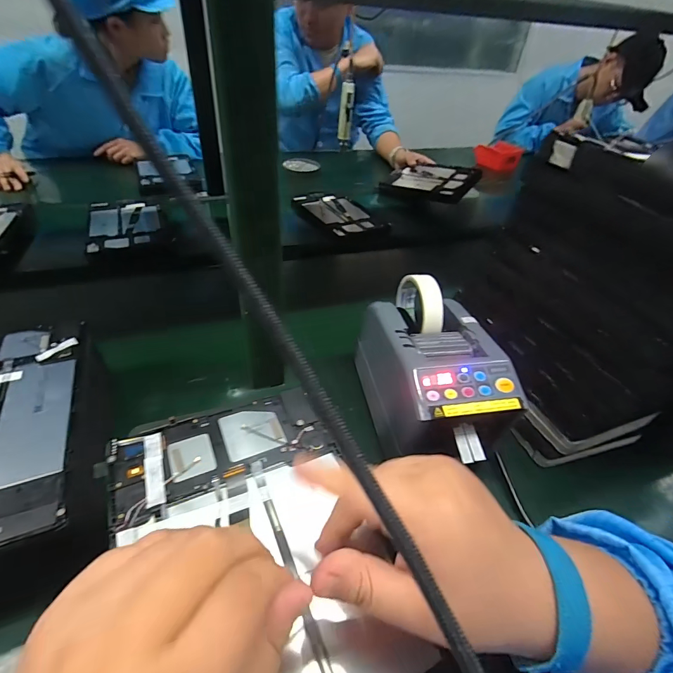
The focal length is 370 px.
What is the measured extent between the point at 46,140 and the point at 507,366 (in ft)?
4.655

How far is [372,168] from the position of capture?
4.643 ft

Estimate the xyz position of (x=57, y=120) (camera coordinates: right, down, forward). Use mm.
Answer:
(-816, -634, 1081)

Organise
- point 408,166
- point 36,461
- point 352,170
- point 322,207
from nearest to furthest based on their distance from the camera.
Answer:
point 36,461 → point 322,207 → point 408,166 → point 352,170

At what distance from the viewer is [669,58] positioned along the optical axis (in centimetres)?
134.3

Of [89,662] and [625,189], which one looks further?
[625,189]

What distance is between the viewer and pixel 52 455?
288 mm

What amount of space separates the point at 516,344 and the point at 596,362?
9.1cm

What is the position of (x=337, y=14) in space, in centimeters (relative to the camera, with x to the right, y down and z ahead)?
(0.3, -104.9, 120.1)

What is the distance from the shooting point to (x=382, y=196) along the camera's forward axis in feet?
3.607

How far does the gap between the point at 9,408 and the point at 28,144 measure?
1184 millimetres

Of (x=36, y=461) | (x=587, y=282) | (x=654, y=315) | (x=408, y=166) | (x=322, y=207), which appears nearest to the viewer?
(x=36, y=461)

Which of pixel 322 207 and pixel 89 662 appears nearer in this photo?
pixel 89 662

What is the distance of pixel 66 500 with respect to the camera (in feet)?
0.873

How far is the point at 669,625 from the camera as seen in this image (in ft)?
0.604

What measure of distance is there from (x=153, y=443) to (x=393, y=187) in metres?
0.977

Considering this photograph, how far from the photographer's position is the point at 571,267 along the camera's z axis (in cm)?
39.5

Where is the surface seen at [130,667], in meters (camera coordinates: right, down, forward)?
(-0.057, 0.091, 0.102)

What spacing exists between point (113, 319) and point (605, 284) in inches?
23.94

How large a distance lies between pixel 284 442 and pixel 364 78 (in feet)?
4.592

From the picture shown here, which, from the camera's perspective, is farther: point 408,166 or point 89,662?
point 408,166

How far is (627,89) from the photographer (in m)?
1.441

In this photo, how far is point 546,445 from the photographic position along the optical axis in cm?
41.9
